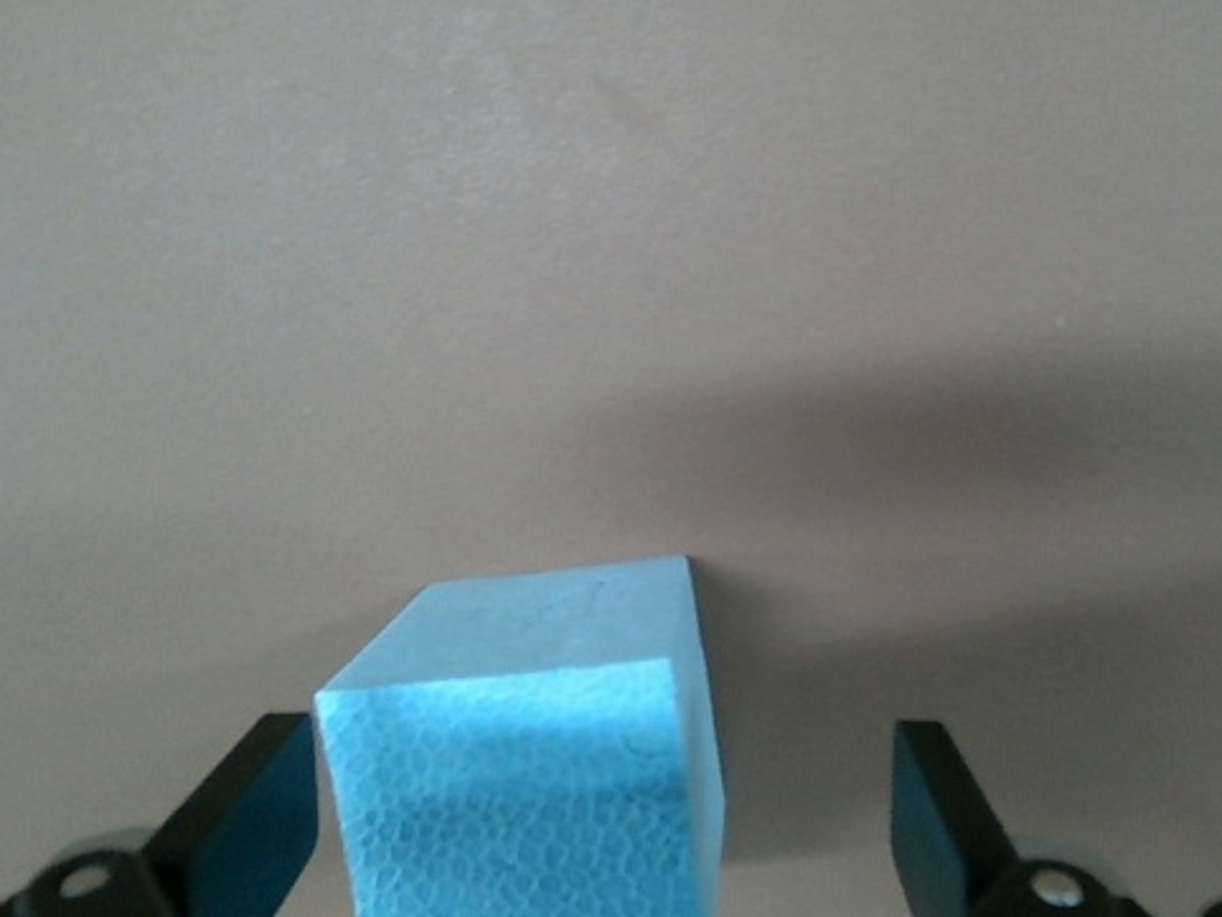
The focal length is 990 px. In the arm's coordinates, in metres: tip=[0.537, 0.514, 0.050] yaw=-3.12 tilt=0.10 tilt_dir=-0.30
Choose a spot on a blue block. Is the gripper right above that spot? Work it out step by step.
Blue block: pixel (522, 735)
Where the gripper would land: (612, 740)
Offset right in the picture: about -0.011 m
Offset up in the picture: about 0.007 m
Picture right, in the arm's axes = (cos(yaw), sin(yaw)) = (cos(-3.12), sin(-3.12)) = (-1.000, -0.022)
Picture up, in the arm's axes = (-sin(yaw), cos(yaw)) = (0.022, -1.000)
Move = offset right * picture right + offset up * picture up = -0.011 * (-1.000, -0.022) + 0.007 * (0.022, -1.000) = (0.011, -0.007) m
Goal = tip + move = (0.537, 0.514) + (0.011, -0.007) = (0.548, 0.507) m
Length of the move = sqrt(0.011^2 + (-0.007)^2) = 0.013 m
Lined up (within 0.02 m)? 0.013 < 0.02, so yes
